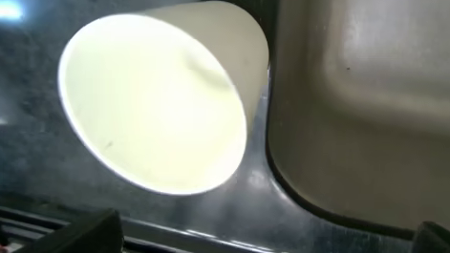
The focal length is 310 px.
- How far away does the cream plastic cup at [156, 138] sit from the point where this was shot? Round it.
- 6 inches
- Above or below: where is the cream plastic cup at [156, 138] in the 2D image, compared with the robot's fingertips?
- Above
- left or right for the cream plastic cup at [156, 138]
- Left
